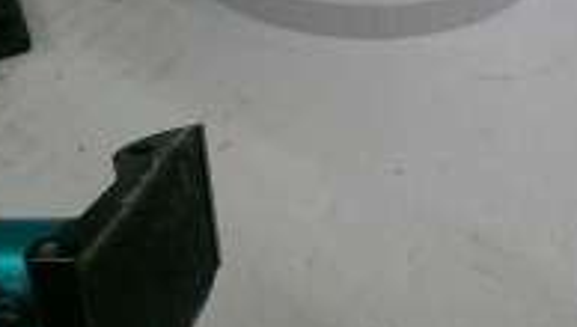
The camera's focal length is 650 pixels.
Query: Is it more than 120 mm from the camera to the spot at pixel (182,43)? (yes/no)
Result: Yes
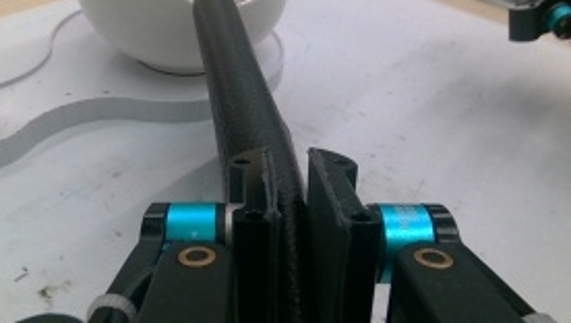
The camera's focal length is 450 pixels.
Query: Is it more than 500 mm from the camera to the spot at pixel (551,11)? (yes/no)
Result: No
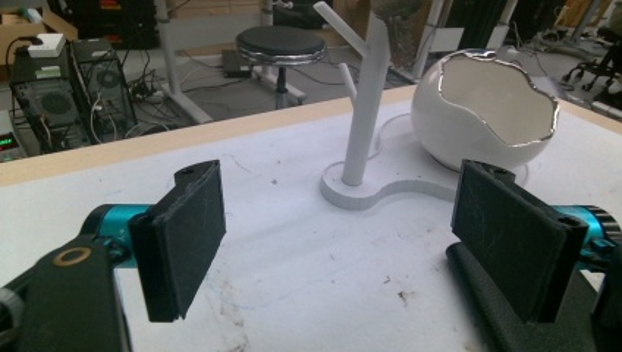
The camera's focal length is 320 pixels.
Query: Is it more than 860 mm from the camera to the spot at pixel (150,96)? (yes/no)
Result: Yes
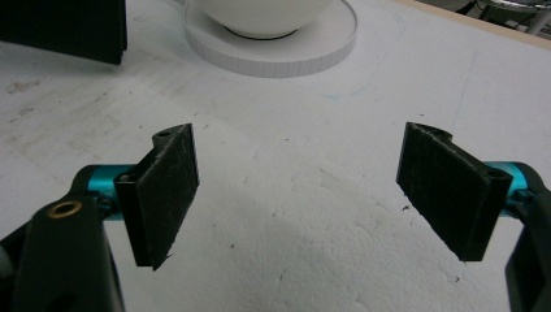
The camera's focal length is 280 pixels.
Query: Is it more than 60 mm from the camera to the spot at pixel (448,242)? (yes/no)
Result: Yes
